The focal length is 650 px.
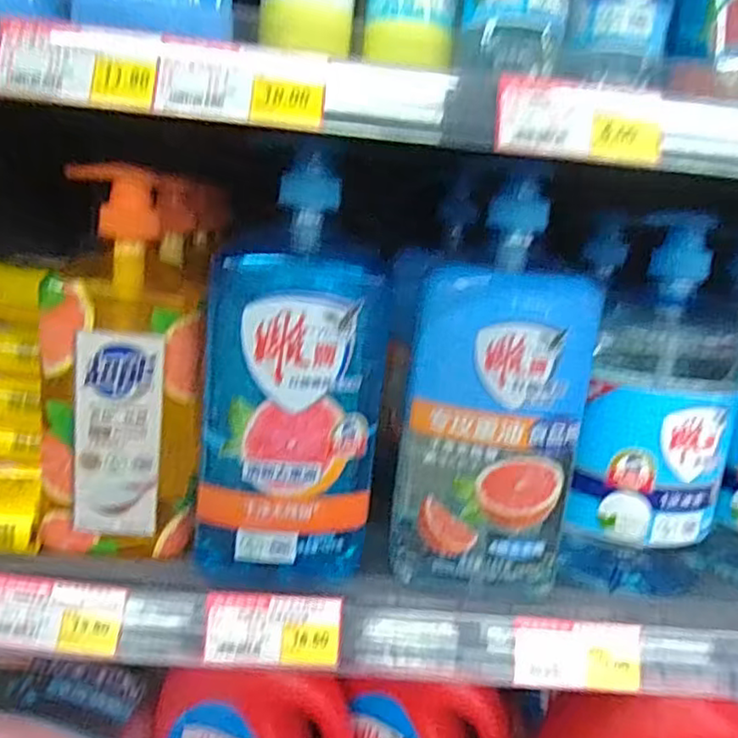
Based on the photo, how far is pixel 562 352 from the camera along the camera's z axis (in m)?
0.367

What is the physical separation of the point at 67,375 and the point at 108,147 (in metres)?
0.341

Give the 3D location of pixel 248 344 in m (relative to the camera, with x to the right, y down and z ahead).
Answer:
(-0.066, -0.013, 0.358)

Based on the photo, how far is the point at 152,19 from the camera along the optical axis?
0.357 meters

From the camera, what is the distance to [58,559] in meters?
0.397

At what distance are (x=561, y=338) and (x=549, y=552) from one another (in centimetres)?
13.5

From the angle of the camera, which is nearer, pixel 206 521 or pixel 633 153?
pixel 633 153

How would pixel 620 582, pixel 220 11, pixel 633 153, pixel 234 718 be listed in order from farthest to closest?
1. pixel 234 718
2. pixel 620 582
3. pixel 220 11
4. pixel 633 153

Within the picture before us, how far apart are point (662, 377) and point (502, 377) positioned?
133mm

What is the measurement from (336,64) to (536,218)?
0.486 ft

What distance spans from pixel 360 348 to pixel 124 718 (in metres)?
0.423

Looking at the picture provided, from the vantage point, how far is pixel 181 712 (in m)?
0.548

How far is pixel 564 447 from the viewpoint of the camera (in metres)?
0.384

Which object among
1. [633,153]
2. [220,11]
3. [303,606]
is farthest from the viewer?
[303,606]

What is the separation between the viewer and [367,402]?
1.254ft

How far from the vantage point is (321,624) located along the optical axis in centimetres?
38.9

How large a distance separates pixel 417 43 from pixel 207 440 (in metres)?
0.266

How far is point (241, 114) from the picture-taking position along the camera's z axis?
1.007 ft

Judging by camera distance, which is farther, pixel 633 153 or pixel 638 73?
pixel 638 73

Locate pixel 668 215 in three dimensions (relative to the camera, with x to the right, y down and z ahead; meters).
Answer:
(0.196, -0.101, 0.427)

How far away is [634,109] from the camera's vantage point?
31.7 cm

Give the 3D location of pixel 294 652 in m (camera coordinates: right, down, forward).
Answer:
(-0.044, 0.167, 0.383)

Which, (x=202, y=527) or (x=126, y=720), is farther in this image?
(x=126, y=720)
